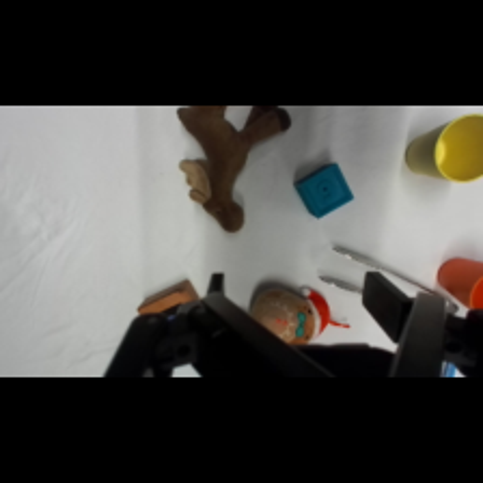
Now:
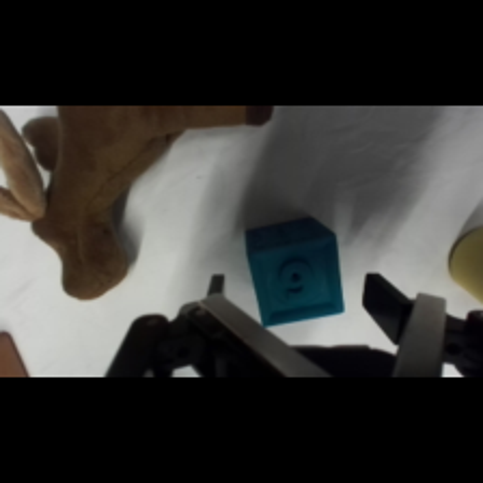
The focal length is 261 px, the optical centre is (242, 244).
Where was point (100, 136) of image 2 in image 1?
[228, 155]
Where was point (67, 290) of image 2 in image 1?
[226, 228]
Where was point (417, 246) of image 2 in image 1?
[386, 161]
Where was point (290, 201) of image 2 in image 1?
[311, 161]
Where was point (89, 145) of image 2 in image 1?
[224, 160]
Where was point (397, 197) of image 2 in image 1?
[365, 139]
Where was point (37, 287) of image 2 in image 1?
[199, 247]
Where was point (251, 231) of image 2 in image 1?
[296, 182]
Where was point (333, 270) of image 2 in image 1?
[341, 180]
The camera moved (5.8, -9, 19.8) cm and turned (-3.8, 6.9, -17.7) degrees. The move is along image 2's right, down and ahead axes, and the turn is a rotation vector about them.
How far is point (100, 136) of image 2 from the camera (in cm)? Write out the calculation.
In image 1: (228, 155)
Lens distortion: small
Corrected for the turn = (228, 155) rotated by (3.8, -6.9, 17.7) degrees = (227, 130)
Disparity in x = 227 - 100 = 127 px
Pixels from centre = 227 - 242 = -15 px
Depth = (focal length * move right - pixels from centre * move ahead) / disparity = (261 * 5.8 - (-15) * 19.8) / 127 = (1513.8 - (-297)) / 127 = 1810.8 / 127 = 14.3 cm
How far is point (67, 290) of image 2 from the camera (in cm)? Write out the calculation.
In image 1: (226, 228)
Lens distortion: small
Corrected for the turn = (226, 228) rotated by (3.8, -6.9, 17.7) degrees = (203, 201)
Disparity in x = 203 - 67 = 136 px
Pixels from centre = 203 - 242 = -39 px
Depth = (focal length * move right - pixels from centre * move ahead) / disparity = (261 * 5.8 - (-39) * 19.8) / 136 = (1513.8 - (-772.2)) / 136 = 2286 / 136 = 16.8 cm
